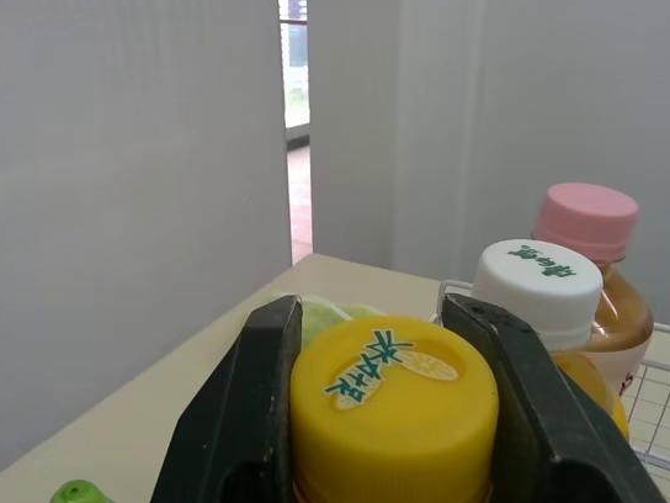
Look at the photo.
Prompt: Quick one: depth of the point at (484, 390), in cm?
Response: 6.7 centimetres

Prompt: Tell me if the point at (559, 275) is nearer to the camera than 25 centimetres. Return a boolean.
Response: true

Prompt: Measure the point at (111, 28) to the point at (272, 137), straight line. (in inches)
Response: 12.7 inches

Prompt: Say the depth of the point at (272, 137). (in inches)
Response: 32.6 inches

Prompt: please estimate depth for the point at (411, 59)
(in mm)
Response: 823 millimetres

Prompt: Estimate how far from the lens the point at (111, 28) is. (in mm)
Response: 545 millimetres

